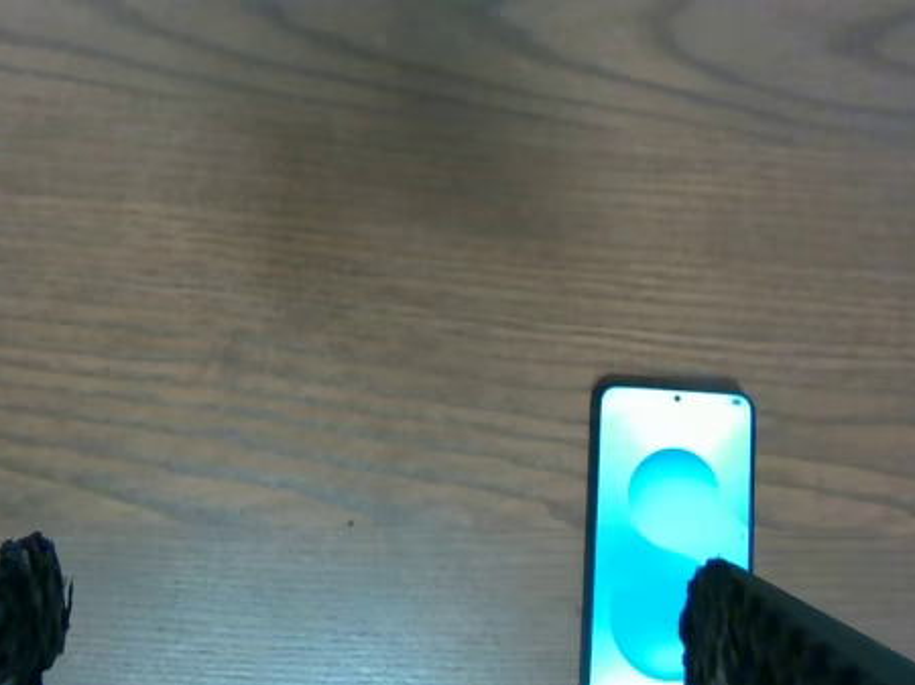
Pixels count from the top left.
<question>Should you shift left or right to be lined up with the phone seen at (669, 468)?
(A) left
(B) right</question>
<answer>(B)</answer>
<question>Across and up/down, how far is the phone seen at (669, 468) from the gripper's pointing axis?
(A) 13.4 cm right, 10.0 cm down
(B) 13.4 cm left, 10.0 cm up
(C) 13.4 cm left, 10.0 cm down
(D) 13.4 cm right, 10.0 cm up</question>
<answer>(A)</answer>
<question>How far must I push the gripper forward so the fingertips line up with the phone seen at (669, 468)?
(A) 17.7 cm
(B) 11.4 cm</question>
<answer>(A)</answer>
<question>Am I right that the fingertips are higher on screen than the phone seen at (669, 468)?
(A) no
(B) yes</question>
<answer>(A)</answer>
